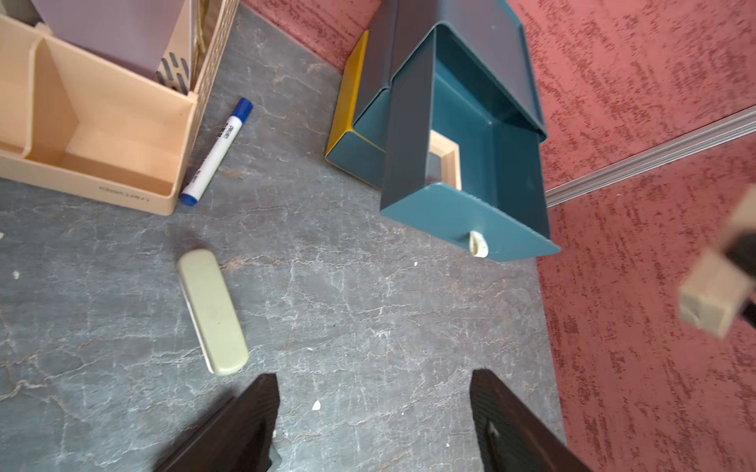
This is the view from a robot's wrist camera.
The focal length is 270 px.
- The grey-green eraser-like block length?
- About 10.4 centimeters
